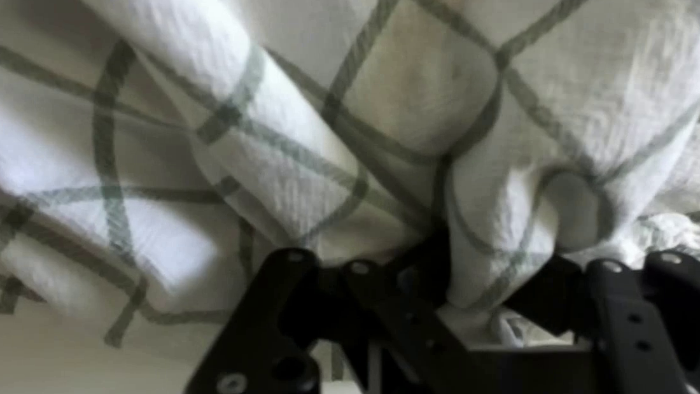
Q1. how far is it the surface at 531,116 to the surface at 99,165
A1. 4.2 in

Q2. What distance is there between the surface at 384,40 and the surface at 37,134?
A2. 3.3 in

Q3. Distance from camera to the surface at 384,40: does it exceed 9.1 in?
A3. No

Q4. What distance separates the surface at 493,236 from the camera?
A4. 4.7 in

Q5. I wonder if the surface at 99,165 is further away from the camera than the surface at 639,372.
A5. Yes

Q6. Checking: how far is the surface at 531,116 from my camera right now?
A6. 4.4 in

